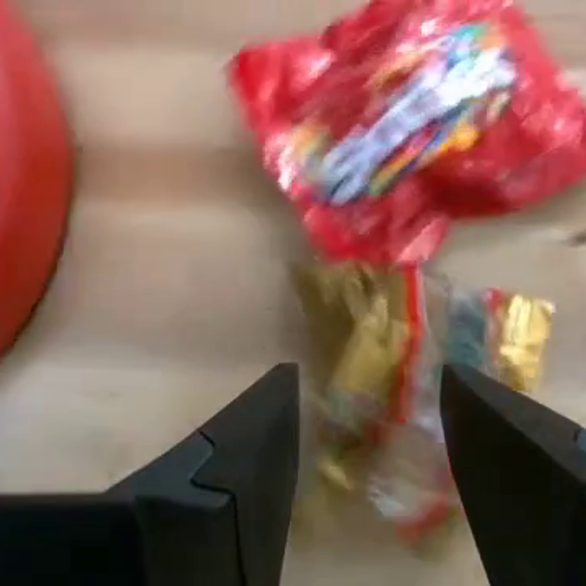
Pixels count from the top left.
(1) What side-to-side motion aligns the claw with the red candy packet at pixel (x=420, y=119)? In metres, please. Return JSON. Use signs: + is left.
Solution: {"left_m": -0.012}
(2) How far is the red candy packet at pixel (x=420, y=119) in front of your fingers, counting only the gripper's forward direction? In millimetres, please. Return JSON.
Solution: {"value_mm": 36}
